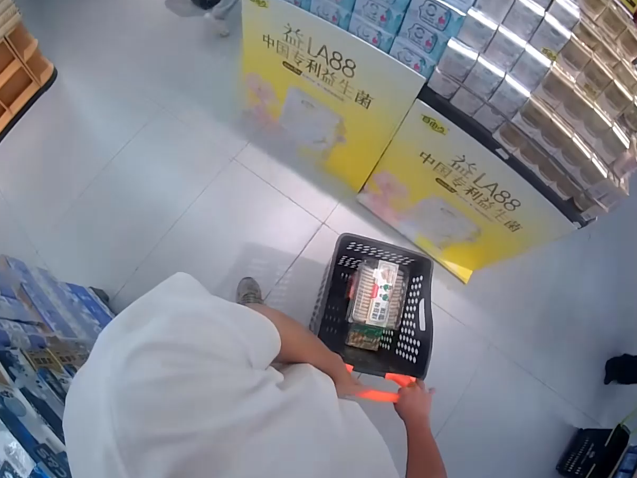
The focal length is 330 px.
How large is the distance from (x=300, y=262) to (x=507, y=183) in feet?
3.285

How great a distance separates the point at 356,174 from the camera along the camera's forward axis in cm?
159.4

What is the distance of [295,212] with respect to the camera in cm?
166.6

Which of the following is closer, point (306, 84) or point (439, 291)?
point (306, 84)

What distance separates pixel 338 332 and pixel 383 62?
1.152 m

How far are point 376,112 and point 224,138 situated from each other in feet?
3.058

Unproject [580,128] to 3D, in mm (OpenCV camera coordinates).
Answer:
(792, -291, 696)

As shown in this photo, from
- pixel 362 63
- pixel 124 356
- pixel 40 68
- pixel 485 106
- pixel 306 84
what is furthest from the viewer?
pixel 40 68

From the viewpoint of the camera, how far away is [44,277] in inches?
37.11

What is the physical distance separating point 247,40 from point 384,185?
937 millimetres

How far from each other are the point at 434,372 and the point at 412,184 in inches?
46.62

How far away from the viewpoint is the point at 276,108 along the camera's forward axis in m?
1.549

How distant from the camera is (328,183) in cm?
167.6

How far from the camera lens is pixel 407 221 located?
1703 mm

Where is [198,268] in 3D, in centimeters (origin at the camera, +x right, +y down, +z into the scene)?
(-58.5, 15.3, 152.8)

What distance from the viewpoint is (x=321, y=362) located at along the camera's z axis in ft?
1.737

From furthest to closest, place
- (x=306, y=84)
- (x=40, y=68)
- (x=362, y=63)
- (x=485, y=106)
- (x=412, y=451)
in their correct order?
(x=40, y=68)
(x=306, y=84)
(x=362, y=63)
(x=485, y=106)
(x=412, y=451)

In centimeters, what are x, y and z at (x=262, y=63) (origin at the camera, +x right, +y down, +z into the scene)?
(-24.1, -78.7, 130.9)

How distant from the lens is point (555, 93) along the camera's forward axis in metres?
0.680

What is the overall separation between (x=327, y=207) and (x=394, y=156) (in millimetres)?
490

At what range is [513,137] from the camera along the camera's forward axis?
87.0 cm

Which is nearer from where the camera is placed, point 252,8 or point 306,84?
point 252,8

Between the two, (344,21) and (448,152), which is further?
(448,152)
